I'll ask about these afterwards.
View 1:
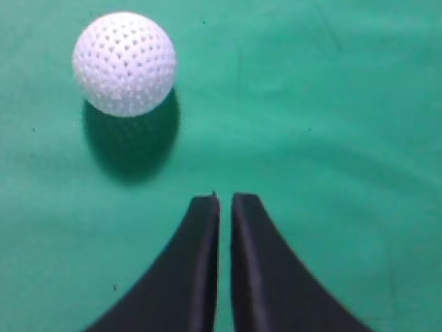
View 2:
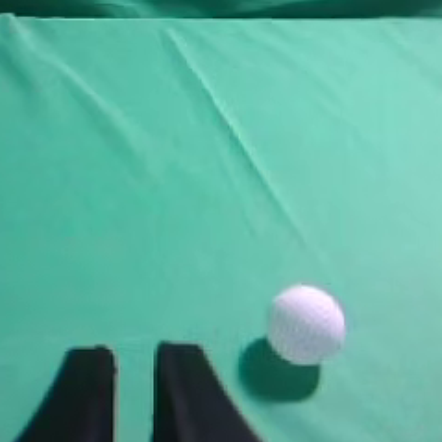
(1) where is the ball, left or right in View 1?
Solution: Left
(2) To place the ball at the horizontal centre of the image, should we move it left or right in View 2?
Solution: Left
